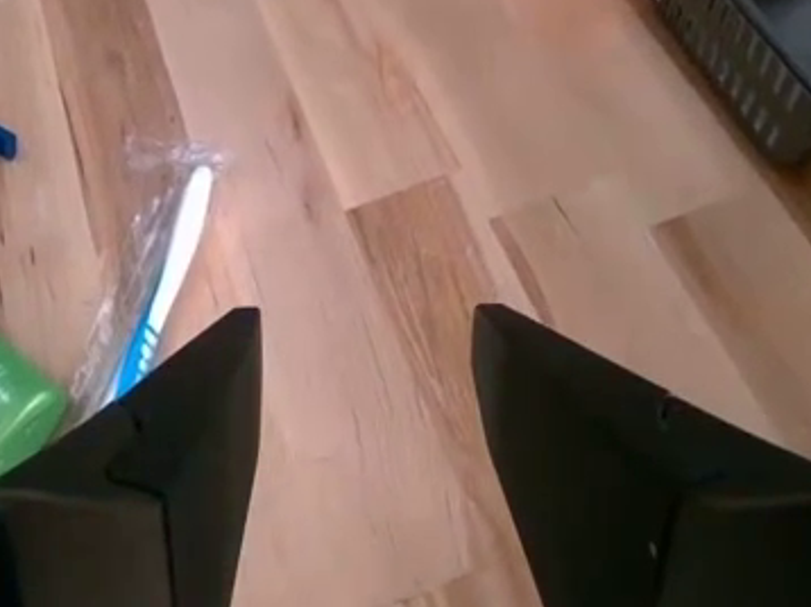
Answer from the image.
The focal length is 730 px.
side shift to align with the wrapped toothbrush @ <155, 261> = 0.064 m left.
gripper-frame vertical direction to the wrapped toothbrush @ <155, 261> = Down.
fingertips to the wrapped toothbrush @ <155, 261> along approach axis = 0.133 m.
